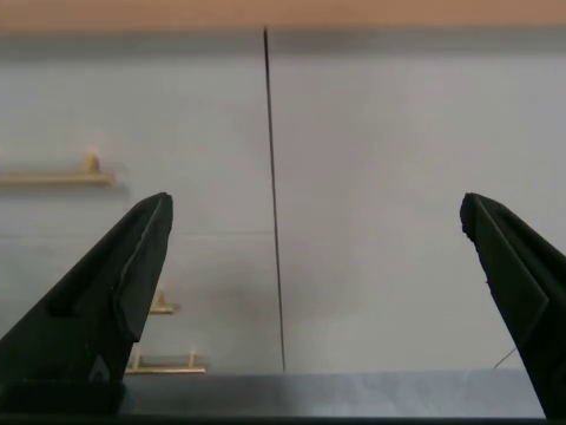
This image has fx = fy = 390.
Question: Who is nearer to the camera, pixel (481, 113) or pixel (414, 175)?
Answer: Between pixel (481, 113) and pixel (414, 175), the one that comes first in depth is pixel (481, 113).

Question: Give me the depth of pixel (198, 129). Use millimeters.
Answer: Seen from the camera, pixel (198, 129) lies at a depth of 326 mm.

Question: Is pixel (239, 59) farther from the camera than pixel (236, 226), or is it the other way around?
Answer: Between pixel (239, 59) and pixel (236, 226), the one lying at greater depth is pixel (236, 226).

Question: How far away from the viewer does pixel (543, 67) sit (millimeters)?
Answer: Pixel (543, 67) appears at a camera distance of 278 mm.

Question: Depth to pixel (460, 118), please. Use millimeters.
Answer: The picture puts pixel (460, 118) at a depth of 314 mm.

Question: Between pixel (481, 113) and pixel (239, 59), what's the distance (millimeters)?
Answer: As the crow flies, pixel (481, 113) to pixel (239, 59) is 199 mm.

